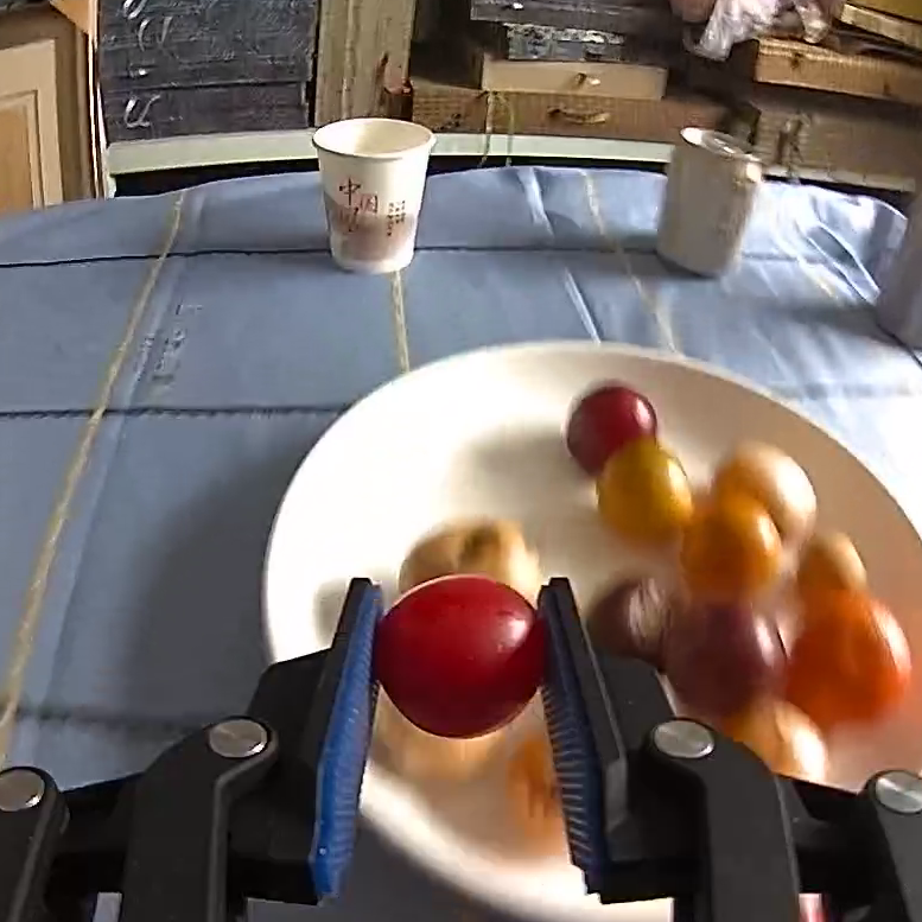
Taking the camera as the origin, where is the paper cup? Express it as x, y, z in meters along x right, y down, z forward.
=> (-0.048, -0.148, 0.396)
